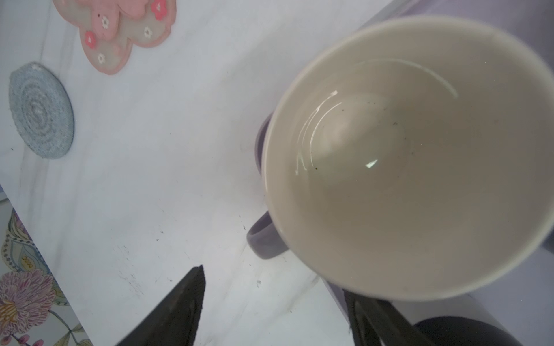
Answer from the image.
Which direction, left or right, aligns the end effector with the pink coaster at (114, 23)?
Left, no doubt.
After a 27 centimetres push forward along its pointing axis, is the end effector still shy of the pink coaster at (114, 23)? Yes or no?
No.
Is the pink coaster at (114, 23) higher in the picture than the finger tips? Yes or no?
Yes.
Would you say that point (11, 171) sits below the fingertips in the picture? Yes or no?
No.
